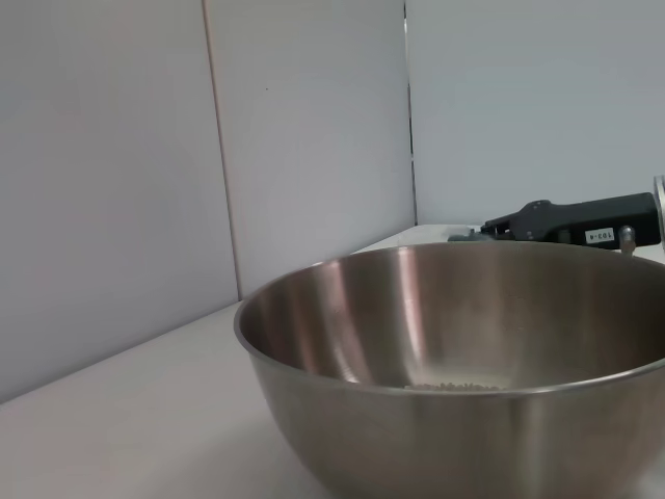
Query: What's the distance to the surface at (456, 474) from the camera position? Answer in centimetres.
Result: It's about 22.1 centimetres away.
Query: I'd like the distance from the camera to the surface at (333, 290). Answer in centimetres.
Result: About 39.0 centimetres from the camera.
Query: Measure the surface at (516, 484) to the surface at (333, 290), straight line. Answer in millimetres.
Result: Best guess: 189 millimetres.
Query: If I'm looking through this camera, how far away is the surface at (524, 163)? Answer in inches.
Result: Roughly 32.7 inches from the viewpoint.
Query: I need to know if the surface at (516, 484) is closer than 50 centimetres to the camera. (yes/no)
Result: yes
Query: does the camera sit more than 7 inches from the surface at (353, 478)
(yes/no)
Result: yes
